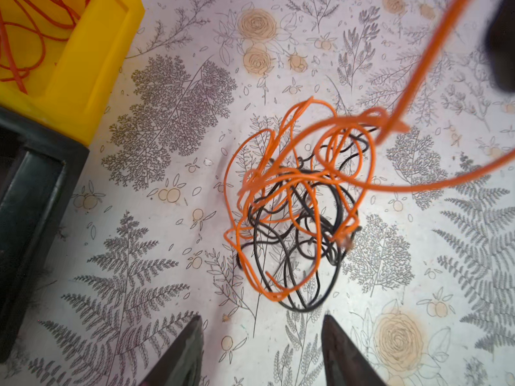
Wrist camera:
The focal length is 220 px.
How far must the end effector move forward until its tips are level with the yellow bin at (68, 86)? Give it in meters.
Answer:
0.092m
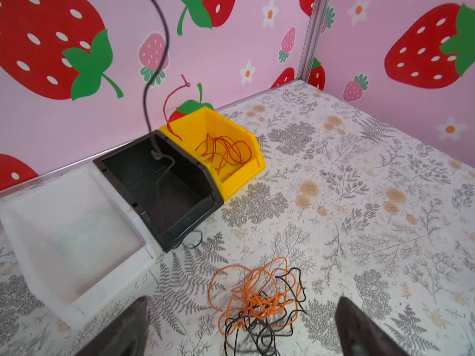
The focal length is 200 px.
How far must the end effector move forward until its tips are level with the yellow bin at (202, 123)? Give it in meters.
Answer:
0.412m
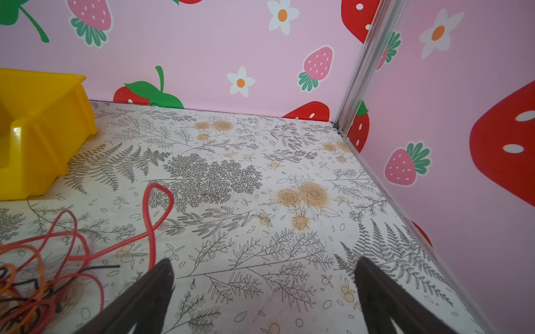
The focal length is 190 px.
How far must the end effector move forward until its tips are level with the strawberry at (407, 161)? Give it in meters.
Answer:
0.232m
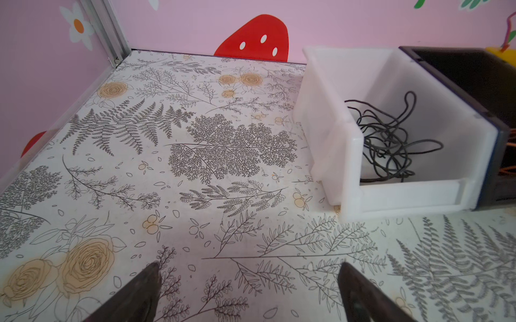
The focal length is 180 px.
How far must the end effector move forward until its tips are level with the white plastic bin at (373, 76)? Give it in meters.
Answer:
0.196m
